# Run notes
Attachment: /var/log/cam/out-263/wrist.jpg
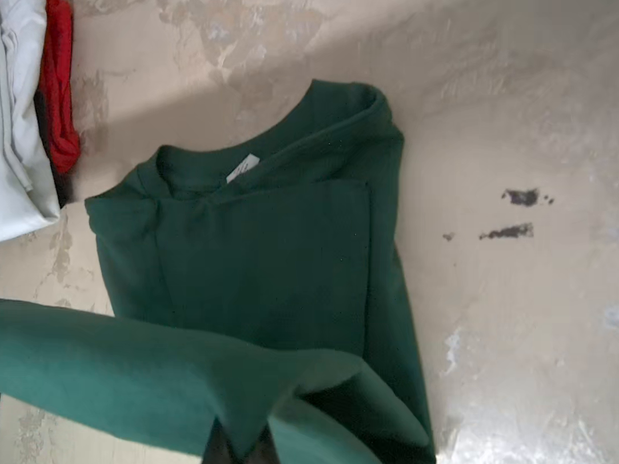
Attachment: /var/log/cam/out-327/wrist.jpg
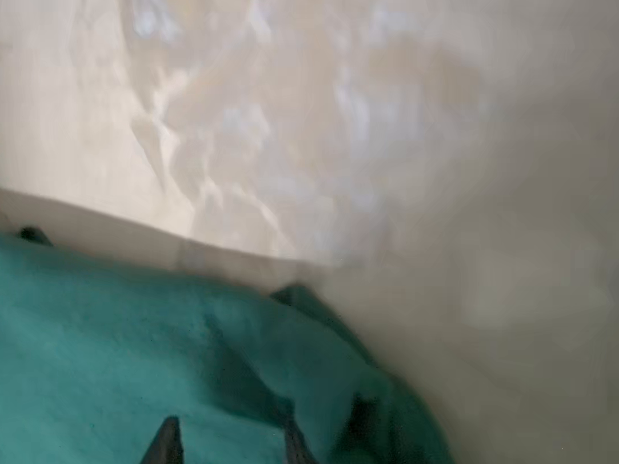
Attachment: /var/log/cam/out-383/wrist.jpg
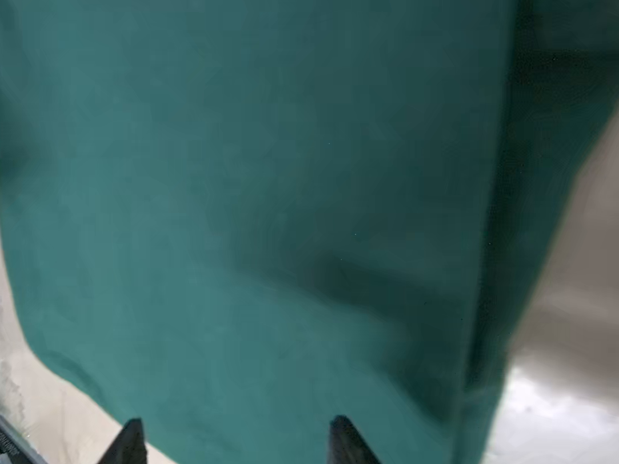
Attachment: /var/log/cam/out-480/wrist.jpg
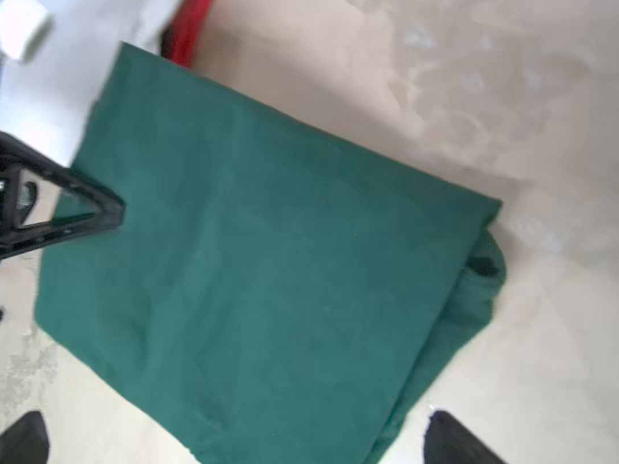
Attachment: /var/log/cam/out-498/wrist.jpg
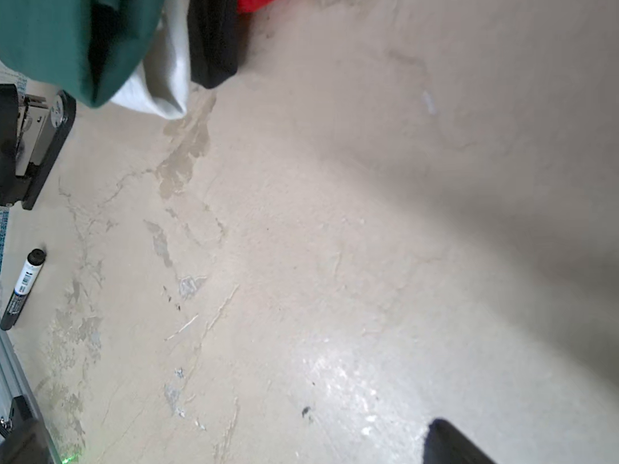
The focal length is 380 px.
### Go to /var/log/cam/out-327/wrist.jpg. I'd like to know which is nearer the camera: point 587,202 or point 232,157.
Point 587,202

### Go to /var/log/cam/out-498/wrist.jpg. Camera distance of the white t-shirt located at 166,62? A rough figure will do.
162mm

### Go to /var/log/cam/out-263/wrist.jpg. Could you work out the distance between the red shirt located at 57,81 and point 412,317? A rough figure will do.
395mm

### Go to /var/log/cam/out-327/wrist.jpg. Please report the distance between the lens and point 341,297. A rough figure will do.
96mm

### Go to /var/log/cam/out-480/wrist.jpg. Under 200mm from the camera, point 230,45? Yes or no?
No

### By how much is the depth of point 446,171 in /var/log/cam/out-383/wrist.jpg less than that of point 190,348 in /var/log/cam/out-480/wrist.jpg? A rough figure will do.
138mm

